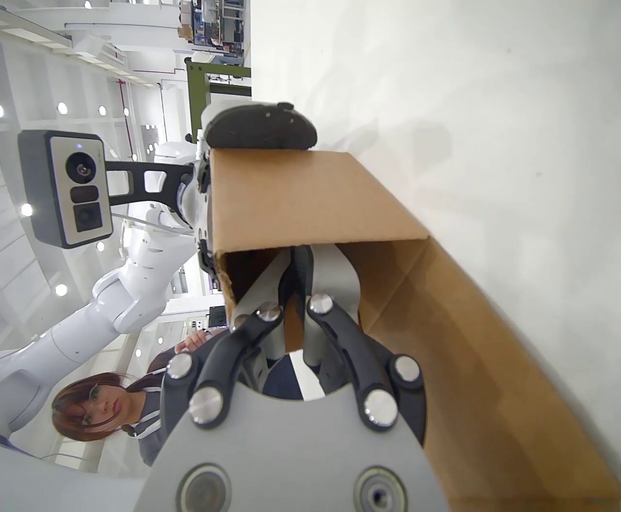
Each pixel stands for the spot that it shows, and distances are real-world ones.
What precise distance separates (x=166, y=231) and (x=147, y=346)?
6356mm

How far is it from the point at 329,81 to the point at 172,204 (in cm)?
18.4

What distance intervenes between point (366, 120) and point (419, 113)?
0.130 feet

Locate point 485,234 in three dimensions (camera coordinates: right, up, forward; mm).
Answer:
(55, 2, 67)

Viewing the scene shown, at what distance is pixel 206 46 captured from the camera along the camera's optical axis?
4487 mm

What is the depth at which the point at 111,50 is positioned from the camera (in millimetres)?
4387

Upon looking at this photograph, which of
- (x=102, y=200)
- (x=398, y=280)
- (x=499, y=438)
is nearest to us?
(x=499, y=438)

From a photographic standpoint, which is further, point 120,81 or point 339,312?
point 120,81

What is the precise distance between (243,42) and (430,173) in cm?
556.1

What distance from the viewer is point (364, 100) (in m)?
0.122

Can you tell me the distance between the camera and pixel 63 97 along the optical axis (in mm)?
4087

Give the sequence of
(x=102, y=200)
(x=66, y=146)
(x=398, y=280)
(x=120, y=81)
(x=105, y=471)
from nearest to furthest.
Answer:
(x=398, y=280) → (x=66, y=146) → (x=102, y=200) → (x=105, y=471) → (x=120, y=81)

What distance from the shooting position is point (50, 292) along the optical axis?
3.892 metres

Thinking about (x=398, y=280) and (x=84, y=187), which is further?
(x=84, y=187)

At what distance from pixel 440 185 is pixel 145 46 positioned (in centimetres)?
661.8

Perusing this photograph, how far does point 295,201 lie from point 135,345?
664.9 centimetres

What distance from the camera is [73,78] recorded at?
13.862 feet

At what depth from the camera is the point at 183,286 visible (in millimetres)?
6089

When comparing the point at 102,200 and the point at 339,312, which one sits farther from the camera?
the point at 102,200

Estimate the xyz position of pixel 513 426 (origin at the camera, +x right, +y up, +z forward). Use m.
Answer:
(0.064, -0.057, 0.061)

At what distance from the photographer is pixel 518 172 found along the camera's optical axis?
57 millimetres

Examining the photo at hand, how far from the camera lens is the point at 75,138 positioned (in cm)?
13.4

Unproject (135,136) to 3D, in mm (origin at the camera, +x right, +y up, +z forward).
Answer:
(-4583, 2847, 6123)
